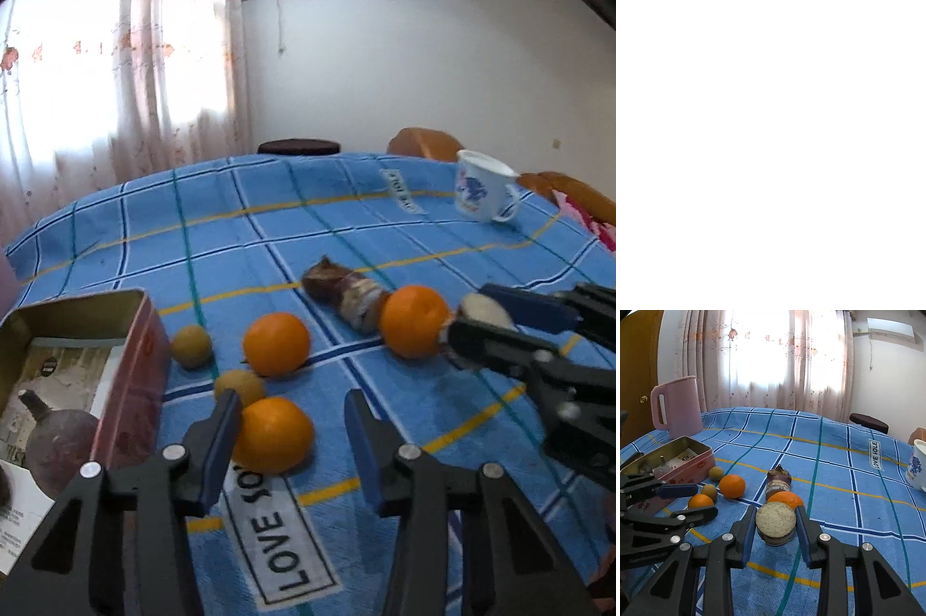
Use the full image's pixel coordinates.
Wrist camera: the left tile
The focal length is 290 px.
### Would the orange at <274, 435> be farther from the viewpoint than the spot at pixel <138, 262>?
nope

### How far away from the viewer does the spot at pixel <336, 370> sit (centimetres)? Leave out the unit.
17.0

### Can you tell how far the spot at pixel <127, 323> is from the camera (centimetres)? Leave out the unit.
17.0

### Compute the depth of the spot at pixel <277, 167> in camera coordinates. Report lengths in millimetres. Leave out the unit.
360

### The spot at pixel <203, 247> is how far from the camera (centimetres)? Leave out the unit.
28.4

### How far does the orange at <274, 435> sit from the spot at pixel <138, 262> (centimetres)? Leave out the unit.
25.0

